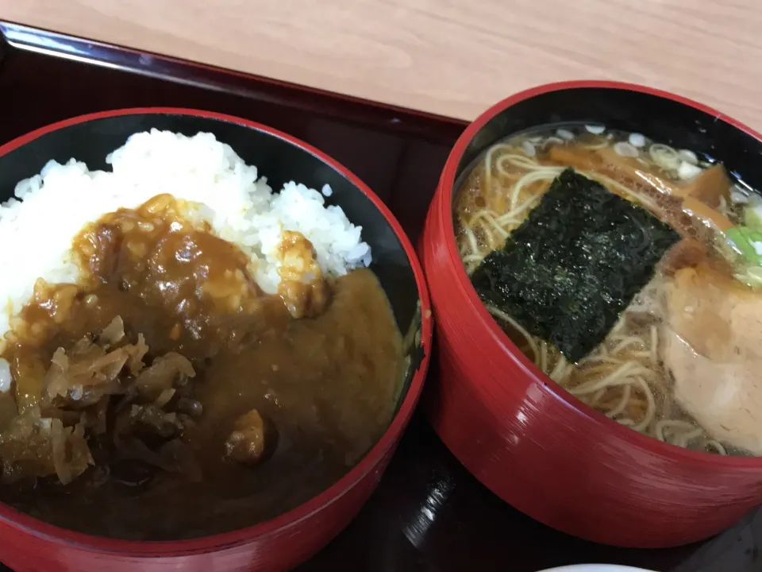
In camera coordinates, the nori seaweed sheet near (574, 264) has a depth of 316 millimeters.
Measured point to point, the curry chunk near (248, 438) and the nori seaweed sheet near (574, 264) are 112 millimeters apart.
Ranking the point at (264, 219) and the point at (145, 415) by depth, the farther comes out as the point at (264, 219).
